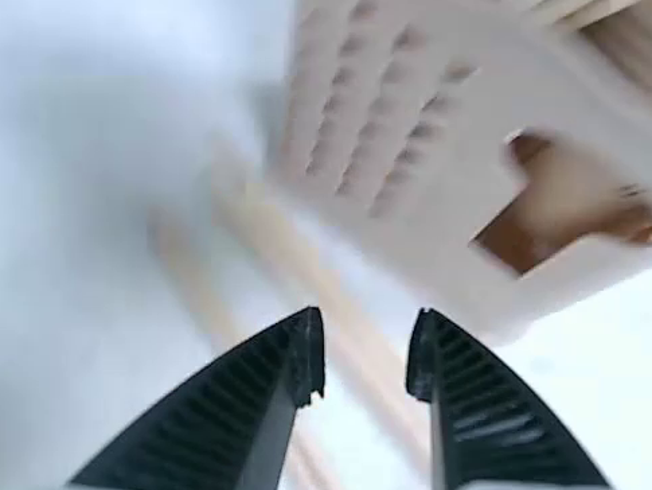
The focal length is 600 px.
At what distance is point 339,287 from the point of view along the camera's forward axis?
27.6 centimetres

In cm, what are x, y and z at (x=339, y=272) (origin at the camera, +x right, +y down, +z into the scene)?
(0.6, 1.3, 27.9)

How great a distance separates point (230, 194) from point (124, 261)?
0.06 m

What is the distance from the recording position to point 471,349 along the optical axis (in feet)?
0.38

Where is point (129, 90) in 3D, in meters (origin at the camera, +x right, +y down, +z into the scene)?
(-0.098, -0.077, 0.306)

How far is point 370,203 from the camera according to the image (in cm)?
24.3

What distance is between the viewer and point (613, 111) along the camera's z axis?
0.14 m

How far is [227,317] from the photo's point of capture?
0.26 metres

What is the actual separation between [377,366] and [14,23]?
9.76 inches

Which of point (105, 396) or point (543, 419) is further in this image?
point (105, 396)

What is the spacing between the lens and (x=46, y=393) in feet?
0.79

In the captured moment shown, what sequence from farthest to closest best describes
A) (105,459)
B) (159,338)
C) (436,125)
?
1. (159,338)
2. (436,125)
3. (105,459)

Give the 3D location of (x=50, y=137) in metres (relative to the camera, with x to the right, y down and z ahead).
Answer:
(-0.128, -0.050, 0.288)

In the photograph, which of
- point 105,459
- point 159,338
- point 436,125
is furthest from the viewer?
point 159,338

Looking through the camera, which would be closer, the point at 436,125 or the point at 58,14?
the point at 436,125

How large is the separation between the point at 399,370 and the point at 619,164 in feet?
0.46

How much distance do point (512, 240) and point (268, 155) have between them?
0.14 metres

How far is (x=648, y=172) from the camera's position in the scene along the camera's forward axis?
0.495 ft

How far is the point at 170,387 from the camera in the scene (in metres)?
0.25

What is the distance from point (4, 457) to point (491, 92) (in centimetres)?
21.1

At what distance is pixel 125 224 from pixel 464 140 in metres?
0.16

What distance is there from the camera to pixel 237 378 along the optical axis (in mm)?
112

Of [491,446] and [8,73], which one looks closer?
[491,446]
